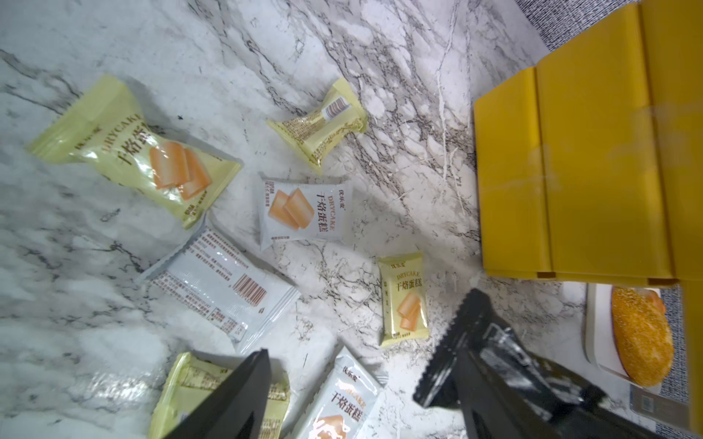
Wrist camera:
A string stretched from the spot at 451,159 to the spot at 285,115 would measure 19.4 centimeters.
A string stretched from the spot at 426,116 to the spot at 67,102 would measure 28.7 centimeters.
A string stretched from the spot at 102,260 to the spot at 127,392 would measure 7.4 centimeters.
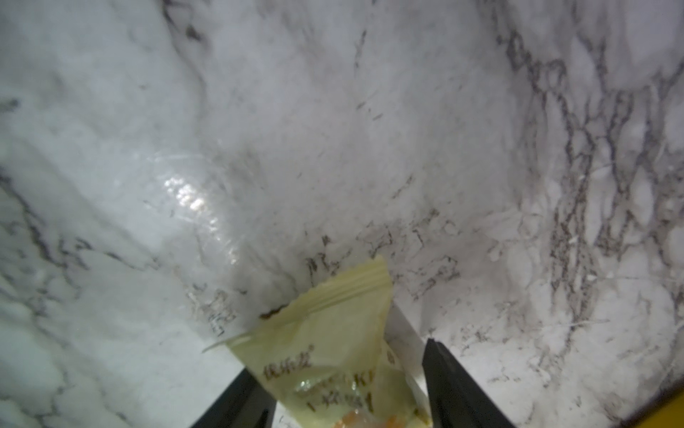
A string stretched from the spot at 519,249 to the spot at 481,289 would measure 2.1 centimeters.
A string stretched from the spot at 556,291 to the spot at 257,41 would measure 14.5 centimeters.
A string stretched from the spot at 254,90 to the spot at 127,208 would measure 5.0 centimeters.
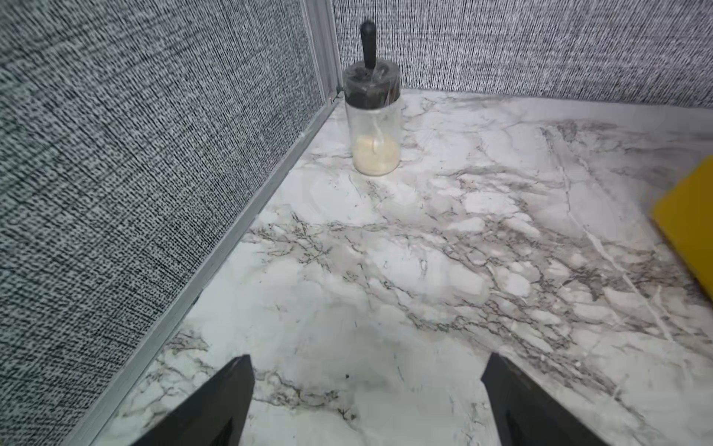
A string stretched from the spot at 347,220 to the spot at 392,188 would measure 7.1 centimeters.
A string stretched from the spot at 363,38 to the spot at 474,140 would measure 20.4 centimeters.
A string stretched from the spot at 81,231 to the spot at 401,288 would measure 29.9 centimeters.
